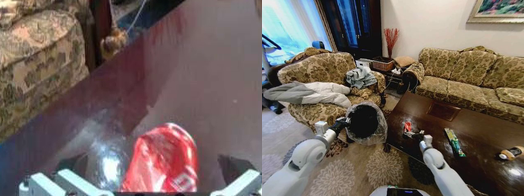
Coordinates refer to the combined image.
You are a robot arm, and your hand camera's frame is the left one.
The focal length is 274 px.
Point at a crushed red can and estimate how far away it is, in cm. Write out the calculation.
Pixel: (160, 158)
Endpoints: (131, 157), (197, 157)
Size in the image = 197 − 131 = 66 px
Actual size ≈ 6.8 cm
Distance from the camera = focal length × actual size / size in the image = 274 × 6.8 / 66 = 28.2 cm
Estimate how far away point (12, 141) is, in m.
0.398
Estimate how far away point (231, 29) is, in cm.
63.1
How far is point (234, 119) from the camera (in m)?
0.403
